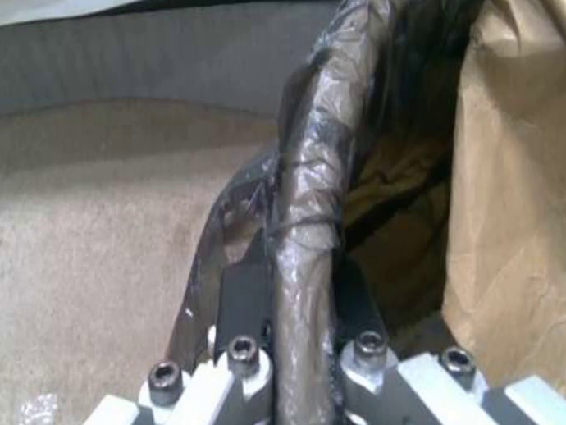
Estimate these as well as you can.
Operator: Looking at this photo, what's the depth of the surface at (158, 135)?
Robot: 71.5 centimetres
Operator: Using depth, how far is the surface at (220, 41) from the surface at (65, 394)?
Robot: 44.9 centimetres
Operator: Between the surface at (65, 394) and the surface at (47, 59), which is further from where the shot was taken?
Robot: The surface at (47, 59)
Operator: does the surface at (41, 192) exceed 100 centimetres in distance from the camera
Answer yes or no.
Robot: No
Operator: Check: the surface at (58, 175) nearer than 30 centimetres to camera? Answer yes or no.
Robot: No
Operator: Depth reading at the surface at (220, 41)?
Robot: 63.9 centimetres
